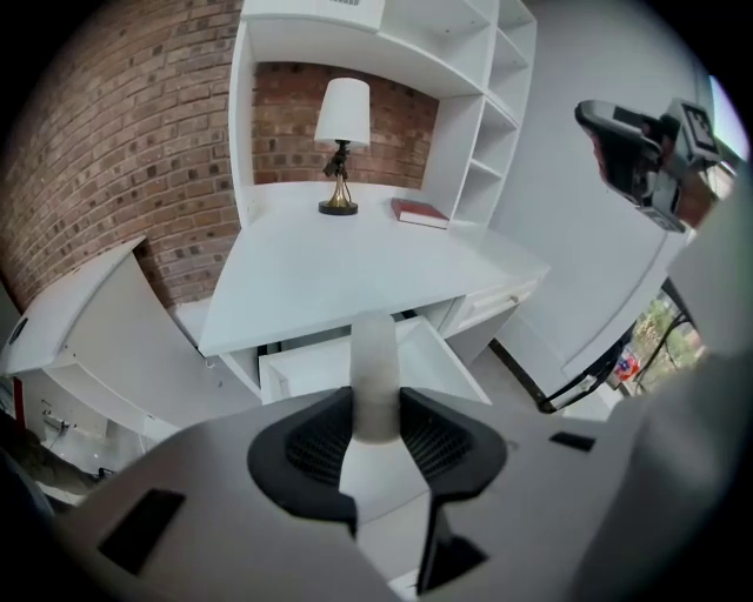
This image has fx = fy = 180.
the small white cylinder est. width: 0.032 metres
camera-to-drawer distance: 0.353 metres
